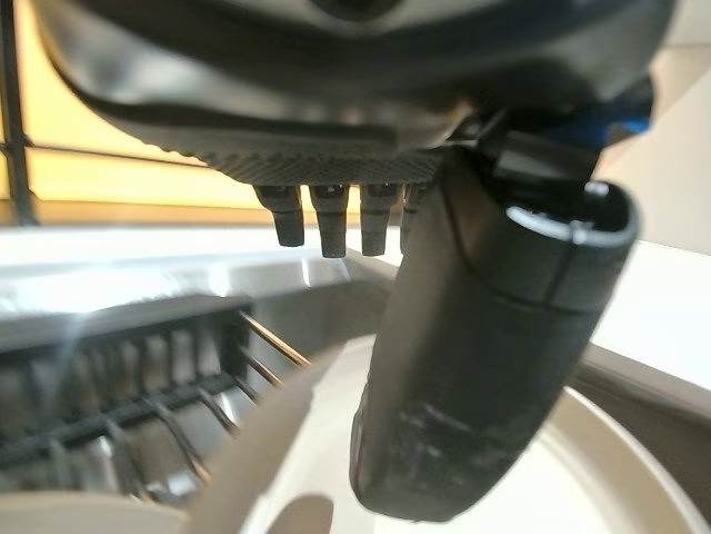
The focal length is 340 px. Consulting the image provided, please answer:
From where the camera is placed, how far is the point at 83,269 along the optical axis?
0.904 ft

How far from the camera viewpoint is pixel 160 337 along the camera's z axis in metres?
0.294

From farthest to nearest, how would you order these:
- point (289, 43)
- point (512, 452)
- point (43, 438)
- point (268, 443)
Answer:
1. point (43, 438)
2. point (268, 443)
3. point (512, 452)
4. point (289, 43)

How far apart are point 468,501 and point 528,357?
4.7 cm

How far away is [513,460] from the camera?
0.068 meters

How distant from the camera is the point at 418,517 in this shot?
0.304ft

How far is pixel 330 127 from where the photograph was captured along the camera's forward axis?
5.4 cm

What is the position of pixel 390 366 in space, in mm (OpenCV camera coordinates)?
(4, 19, 74)

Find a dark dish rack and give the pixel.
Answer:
(132, 401)

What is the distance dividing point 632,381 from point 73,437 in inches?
16.42

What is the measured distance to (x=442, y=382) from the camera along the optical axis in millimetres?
63

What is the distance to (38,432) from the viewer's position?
241 millimetres

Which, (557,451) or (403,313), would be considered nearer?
(403,313)

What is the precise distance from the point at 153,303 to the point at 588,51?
1.108ft

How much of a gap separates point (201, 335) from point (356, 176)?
0.297m

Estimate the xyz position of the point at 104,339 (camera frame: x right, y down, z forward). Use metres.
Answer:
(-0.209, 0.048, 0.266)

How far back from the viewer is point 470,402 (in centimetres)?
6.1

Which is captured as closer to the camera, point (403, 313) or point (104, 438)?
point (403, 313)
